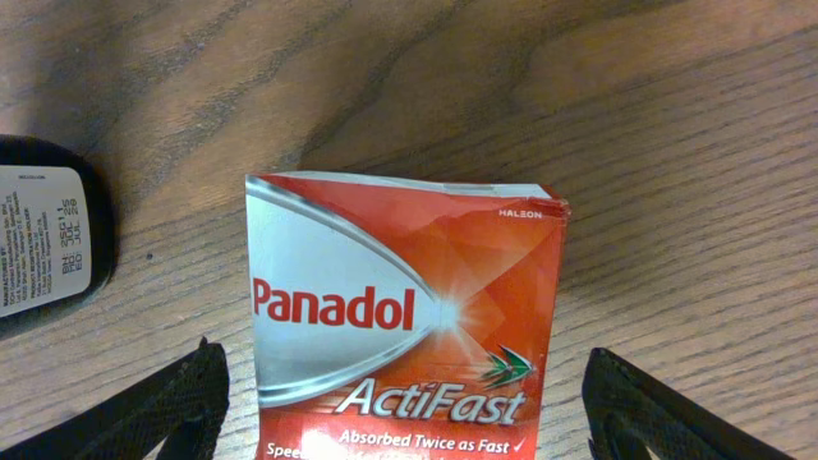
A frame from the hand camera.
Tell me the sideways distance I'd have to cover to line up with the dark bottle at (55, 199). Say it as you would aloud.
left nine centimetres

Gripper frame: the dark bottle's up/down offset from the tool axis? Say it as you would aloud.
up three centimetres

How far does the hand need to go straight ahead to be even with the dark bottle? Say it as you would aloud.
three centimetres

